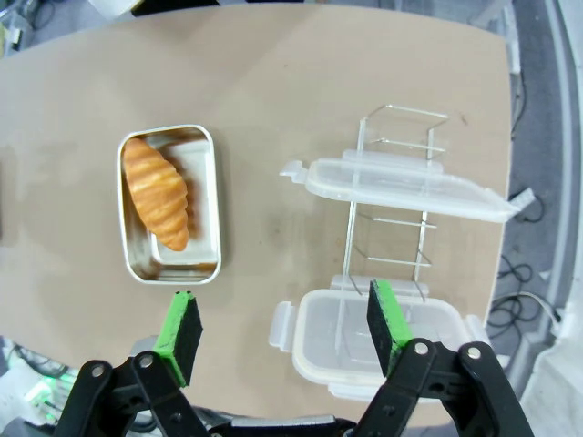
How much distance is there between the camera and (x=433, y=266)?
1.317ft

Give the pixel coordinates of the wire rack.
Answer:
(401, 127)

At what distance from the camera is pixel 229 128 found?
16.22 inches

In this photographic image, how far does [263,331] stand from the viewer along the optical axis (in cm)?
42.1

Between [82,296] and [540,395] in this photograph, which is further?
[540,395]

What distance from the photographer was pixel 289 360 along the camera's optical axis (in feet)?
1.378

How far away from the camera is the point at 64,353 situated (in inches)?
18.53

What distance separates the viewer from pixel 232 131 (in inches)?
16.21

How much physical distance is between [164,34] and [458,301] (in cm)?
57.1

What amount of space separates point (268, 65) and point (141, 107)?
19.2cm

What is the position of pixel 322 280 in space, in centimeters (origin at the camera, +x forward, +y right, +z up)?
(41.3, 3.5, -7.1)

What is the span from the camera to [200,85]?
0.412 m

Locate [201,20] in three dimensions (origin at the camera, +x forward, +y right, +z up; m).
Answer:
(0.406, -0.137, 0.298)

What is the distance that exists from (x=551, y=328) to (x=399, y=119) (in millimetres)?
1555

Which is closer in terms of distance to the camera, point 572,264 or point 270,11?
point 270,11

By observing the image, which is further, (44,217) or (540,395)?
(540,395)

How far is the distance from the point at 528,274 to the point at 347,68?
1427 mm

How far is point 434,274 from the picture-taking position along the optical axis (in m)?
0.401
